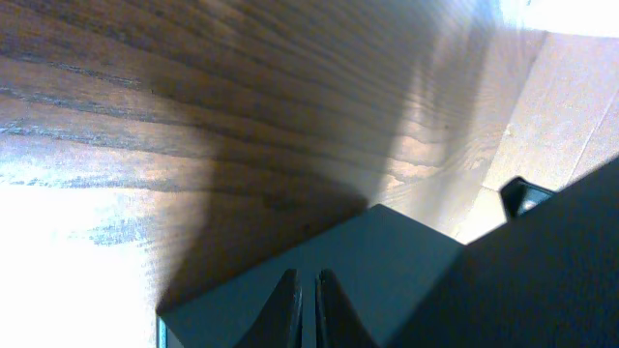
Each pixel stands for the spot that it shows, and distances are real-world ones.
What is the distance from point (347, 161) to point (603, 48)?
84.5 centimetres

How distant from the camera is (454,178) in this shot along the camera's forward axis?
533 millimetres

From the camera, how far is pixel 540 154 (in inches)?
30.75

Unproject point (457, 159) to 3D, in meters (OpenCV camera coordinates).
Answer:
(0.236, -0.024, 0.508)

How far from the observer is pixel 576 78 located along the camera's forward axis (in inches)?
28.88

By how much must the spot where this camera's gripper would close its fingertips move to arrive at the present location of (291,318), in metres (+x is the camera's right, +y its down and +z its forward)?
(-0.003, -0.004, -0.031)

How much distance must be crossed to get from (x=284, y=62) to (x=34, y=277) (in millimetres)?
121

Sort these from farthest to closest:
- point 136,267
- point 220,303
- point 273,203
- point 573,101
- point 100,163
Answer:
point 573,101 > point 273,203 > point 220,303 > point 136,267 > point 100,163

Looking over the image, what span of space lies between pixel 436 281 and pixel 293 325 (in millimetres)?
141

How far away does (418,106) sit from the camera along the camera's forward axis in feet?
0.945

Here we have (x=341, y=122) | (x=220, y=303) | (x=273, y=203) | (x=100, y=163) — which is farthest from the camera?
(x=341, y=122)

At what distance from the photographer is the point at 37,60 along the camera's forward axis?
0.257 ft

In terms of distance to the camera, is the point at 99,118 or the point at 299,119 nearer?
the point at 99,118

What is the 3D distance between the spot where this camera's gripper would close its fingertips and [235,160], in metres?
0.071

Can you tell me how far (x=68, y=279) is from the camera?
0.343 feet

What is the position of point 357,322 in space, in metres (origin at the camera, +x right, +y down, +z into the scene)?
(0.009, 0.029, 0.063)

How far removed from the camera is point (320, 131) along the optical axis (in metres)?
0.185

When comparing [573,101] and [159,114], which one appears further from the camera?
[573,101]

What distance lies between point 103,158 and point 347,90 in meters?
0.135

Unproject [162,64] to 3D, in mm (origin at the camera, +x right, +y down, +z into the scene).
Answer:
(-49, -36, 102)

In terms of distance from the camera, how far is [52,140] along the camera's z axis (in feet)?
0.286

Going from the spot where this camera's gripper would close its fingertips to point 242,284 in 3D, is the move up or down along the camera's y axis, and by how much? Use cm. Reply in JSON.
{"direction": "down", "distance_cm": 2.5}

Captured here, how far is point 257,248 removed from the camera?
0.181 m

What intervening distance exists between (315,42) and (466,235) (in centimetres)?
89.5

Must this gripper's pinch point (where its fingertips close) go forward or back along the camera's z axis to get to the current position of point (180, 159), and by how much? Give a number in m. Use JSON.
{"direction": "forward", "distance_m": 0.026}

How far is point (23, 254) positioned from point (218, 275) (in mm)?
84

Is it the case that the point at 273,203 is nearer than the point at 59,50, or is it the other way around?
the point at 59,50
